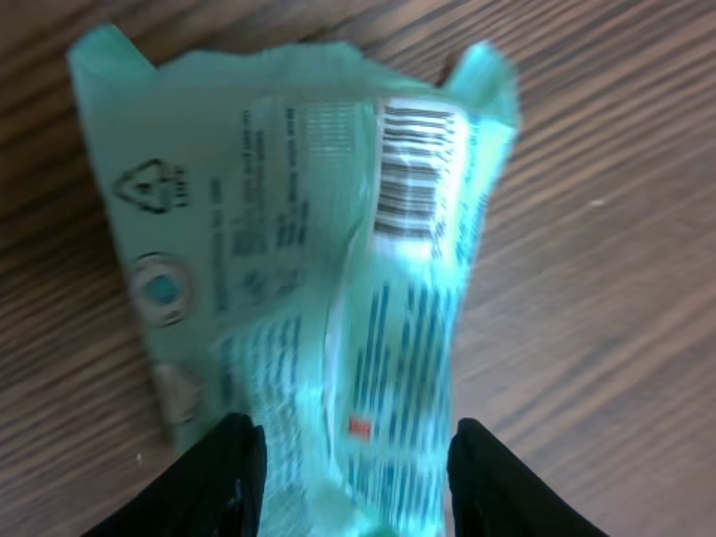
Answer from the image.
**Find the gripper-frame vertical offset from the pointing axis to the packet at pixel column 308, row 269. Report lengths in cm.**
up 3.2

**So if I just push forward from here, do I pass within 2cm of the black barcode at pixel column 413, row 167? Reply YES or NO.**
NO

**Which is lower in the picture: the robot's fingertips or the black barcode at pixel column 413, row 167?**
the robot's fingertips

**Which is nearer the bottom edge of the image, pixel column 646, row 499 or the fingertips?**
pixel column 646, row 499

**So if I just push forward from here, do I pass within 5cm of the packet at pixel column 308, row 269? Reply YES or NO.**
YES

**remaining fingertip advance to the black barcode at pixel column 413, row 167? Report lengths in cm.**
1.3

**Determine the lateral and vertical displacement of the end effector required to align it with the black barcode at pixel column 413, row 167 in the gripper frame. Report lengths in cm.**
right 1.2; up 5.1

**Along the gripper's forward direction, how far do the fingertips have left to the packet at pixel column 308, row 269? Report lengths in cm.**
1.1

